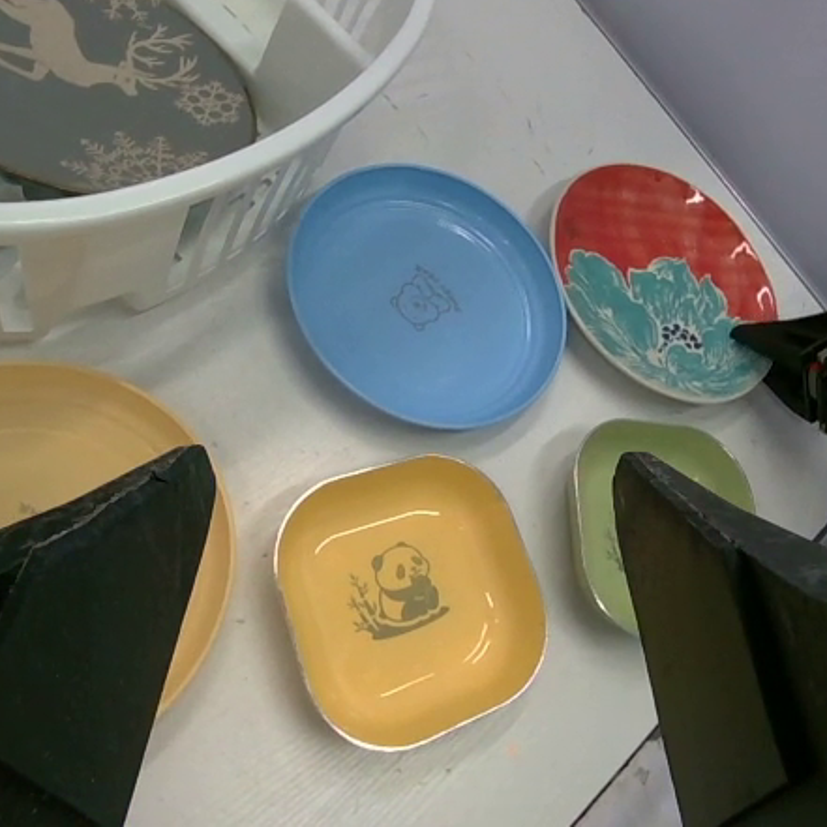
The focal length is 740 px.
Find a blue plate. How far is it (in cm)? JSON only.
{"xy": [426, 297], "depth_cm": 51.3}
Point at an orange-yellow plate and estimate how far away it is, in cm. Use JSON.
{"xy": [405, 578], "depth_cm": 43.2}
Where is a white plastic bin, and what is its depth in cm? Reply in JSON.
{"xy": [319, 10], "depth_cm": 43.9}
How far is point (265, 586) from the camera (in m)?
0.402
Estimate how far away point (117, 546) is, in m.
0.109
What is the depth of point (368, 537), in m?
0.432
